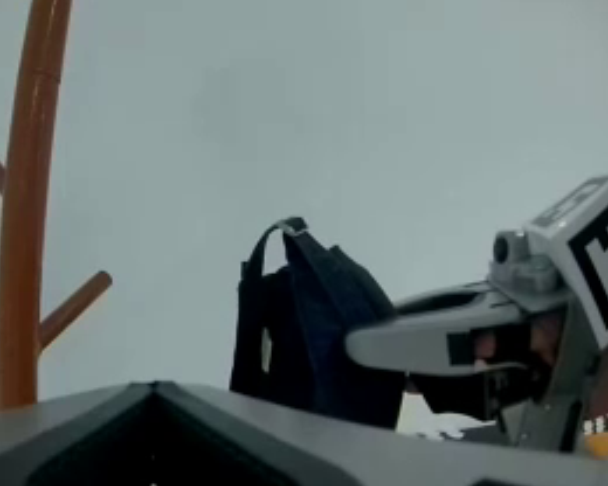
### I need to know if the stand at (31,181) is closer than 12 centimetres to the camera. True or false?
false

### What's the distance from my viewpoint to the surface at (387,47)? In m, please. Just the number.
0.849

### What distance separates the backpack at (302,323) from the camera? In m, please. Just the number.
0.240

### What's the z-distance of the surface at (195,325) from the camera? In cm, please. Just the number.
74.0

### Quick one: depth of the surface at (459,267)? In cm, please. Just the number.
91.3

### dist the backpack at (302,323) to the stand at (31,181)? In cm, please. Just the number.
20.3

